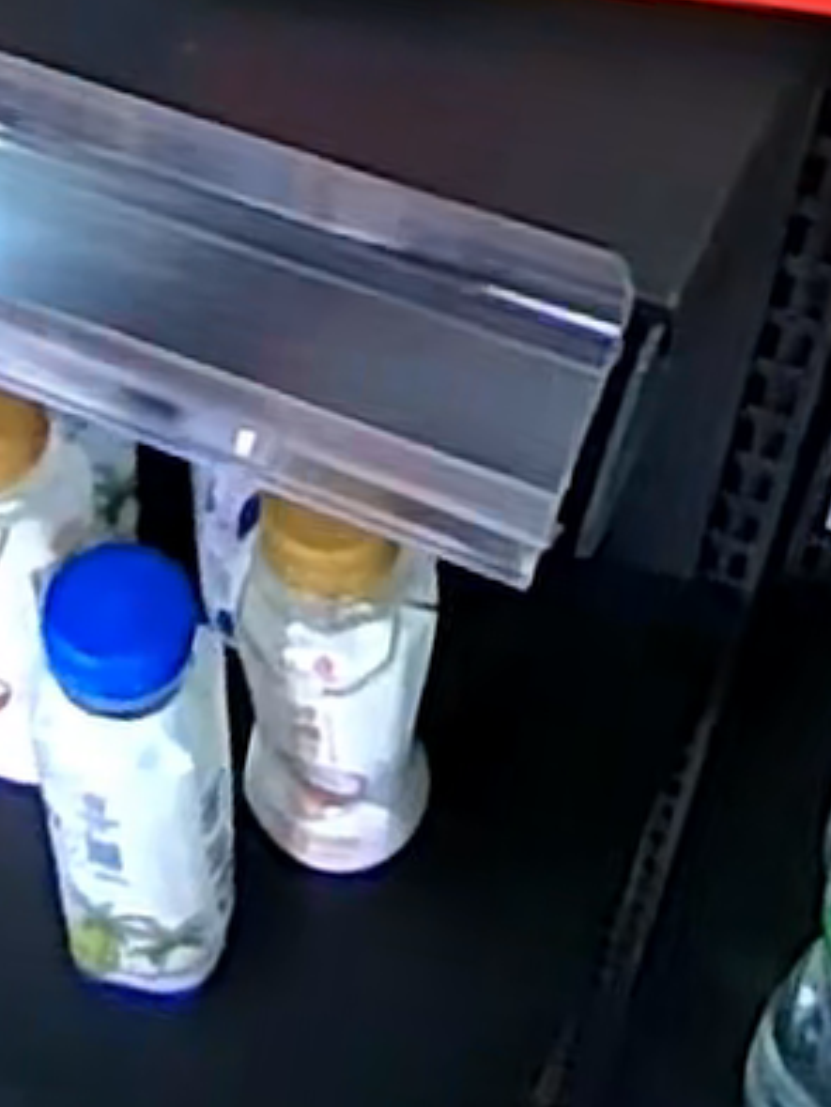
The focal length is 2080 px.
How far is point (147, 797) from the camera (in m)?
0.580
